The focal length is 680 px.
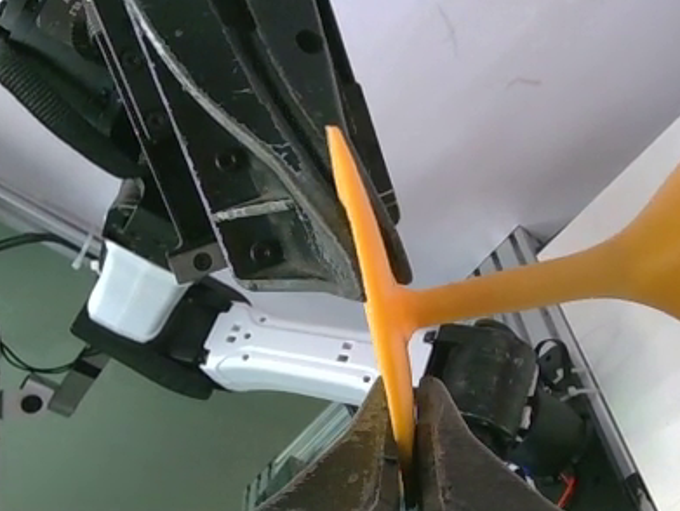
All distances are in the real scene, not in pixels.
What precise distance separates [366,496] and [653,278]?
0.262ft

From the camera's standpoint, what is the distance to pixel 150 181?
13.60 inches

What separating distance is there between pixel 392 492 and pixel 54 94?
0.817ft

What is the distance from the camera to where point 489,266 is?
78.5 centimetres

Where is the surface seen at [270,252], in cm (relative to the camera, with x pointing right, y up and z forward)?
(-2.1, 0.0, 21.3)

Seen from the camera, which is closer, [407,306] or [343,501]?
[343,501]

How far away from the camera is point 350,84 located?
0.707 ft

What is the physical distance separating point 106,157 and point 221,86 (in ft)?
0.470

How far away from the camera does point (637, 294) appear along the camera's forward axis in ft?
0.434

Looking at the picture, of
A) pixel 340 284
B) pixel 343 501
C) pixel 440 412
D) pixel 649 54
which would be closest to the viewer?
pixel 343 501

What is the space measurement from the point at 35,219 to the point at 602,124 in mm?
600

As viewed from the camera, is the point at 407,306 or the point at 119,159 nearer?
the point at 407,306

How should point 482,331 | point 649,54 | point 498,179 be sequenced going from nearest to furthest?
1. point 482,331
2. point 649,54
3. point 498,179

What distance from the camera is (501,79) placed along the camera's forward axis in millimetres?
688

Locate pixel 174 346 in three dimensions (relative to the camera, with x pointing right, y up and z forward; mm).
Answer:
(-130, -74, 555)

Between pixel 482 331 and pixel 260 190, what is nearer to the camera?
pixel 260 190

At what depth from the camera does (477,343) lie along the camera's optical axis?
47.0 cm

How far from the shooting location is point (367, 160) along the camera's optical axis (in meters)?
0.209

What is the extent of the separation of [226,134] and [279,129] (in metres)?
0.040

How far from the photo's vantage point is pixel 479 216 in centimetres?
77.0

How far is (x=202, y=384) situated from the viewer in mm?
573

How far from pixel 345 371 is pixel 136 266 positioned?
162 mm

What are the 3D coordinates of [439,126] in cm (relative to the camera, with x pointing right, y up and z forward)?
(10.5, 13.4, 71.6)
